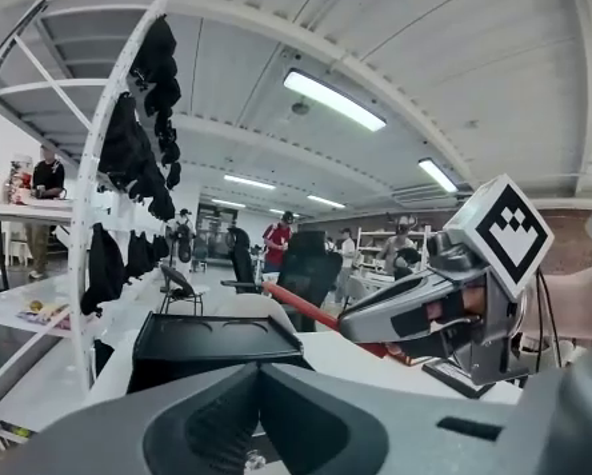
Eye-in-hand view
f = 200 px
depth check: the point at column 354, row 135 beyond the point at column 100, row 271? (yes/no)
Yes
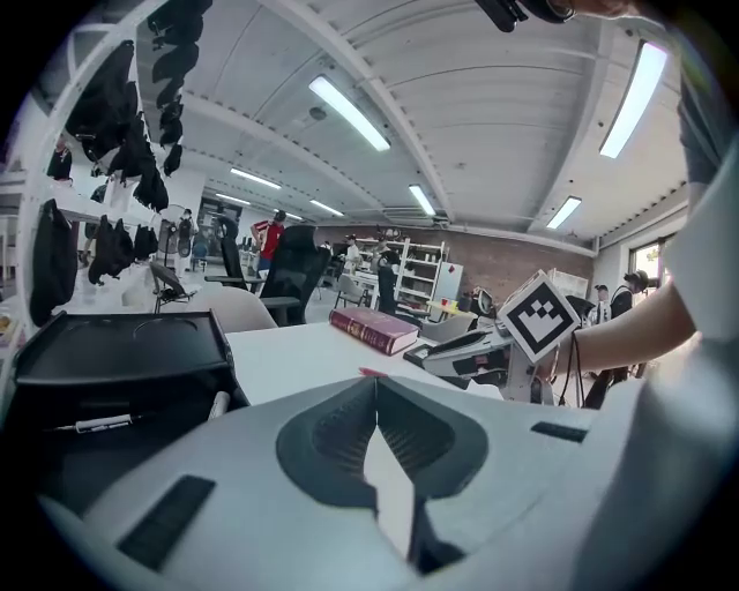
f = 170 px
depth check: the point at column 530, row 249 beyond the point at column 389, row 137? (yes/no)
Yes
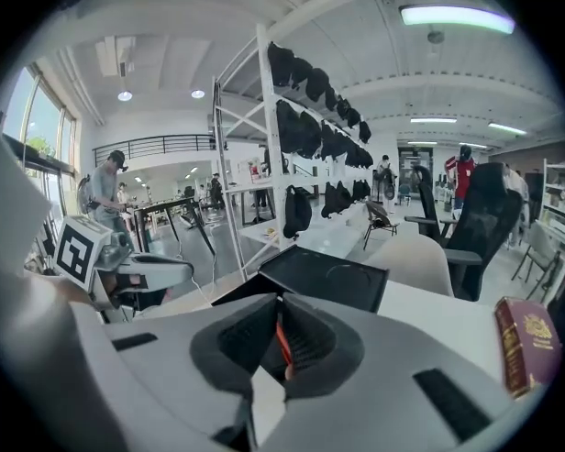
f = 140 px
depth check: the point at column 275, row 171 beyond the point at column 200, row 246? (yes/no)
No
